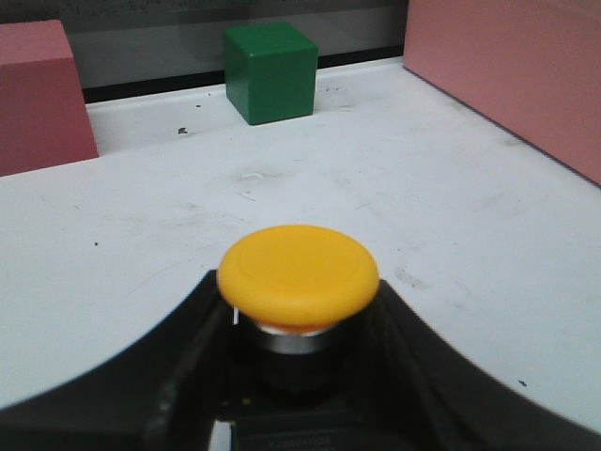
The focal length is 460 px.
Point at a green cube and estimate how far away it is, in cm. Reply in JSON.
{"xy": [269, 56], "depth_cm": 28.6}
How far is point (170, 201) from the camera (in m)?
0.24
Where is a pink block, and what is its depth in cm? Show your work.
Position in the image: (44, 121)
Opposite edges: (21, 23), (49, 165)
Size in pixels = sqrt((49 - 21)**2 + (165 - 23)**2) = 145 px
Real size ~ 8.1 cm
Distance from the camera = focal length * real size / size in pixels = 460 * 8.1 / 145 = 25.7 cm
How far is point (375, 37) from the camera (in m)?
0.41
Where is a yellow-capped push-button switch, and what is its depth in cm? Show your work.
Position in the image: (295, 277)
Opposite edges: (218, 278), (378, 278)
Size in pixels = 378 - 218 = 160 px
Real size ~ 3.7 cm
Distance from the camera = focal length * real size / size in pixels = 460 * 3.7 / 160 = 10.6 cm
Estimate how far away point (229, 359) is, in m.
0.11
